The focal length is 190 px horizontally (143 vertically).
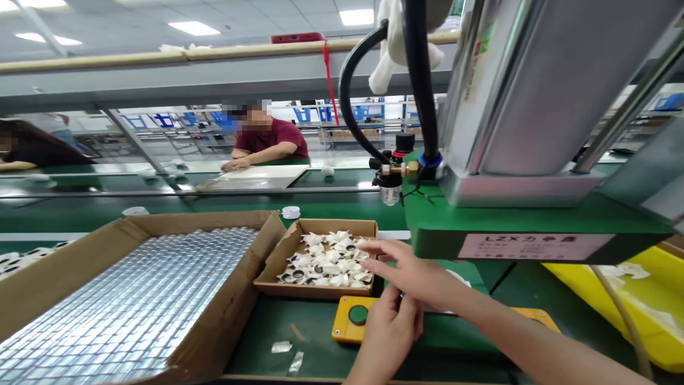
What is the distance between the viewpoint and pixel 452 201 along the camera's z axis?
112 millimetres

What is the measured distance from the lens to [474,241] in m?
0.10

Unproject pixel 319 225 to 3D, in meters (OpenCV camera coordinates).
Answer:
(-0.056, 0.118, 0.517)

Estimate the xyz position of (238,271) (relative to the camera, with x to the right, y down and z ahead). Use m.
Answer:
(-0.163, 0.169, 0.323)

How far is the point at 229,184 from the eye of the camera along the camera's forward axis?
38.29 inches

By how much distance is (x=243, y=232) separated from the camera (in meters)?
0.51

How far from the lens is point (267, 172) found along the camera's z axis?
44.21 inches

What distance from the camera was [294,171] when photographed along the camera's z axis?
108.7 cm

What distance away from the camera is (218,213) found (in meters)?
0.53

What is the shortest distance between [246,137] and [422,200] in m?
1.69

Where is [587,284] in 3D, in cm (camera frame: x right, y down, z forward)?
(40.5, 20.3, 25.6)

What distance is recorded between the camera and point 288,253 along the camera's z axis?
454mm

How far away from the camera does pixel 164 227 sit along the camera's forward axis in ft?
1.86
